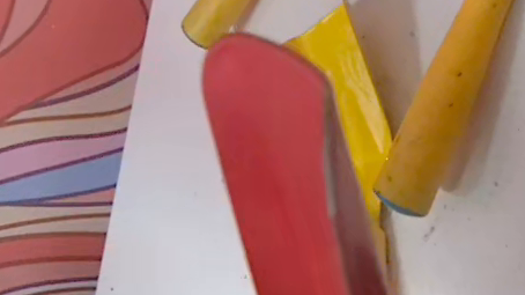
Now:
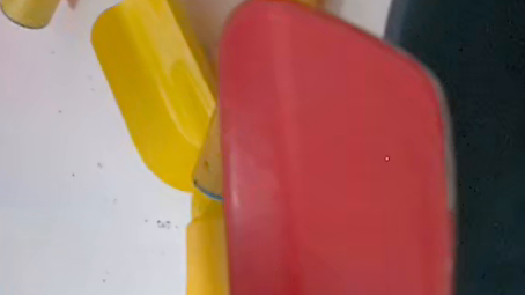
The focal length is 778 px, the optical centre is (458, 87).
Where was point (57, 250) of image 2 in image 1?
[197, 247]
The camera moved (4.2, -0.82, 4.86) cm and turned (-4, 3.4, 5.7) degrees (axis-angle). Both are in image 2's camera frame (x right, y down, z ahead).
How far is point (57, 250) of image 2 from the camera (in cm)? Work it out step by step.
Match in image 1: (197, 247)
Lens distortion: small, but non-square pixels can throw off triangulation
Depth ≈ 45.0 cm
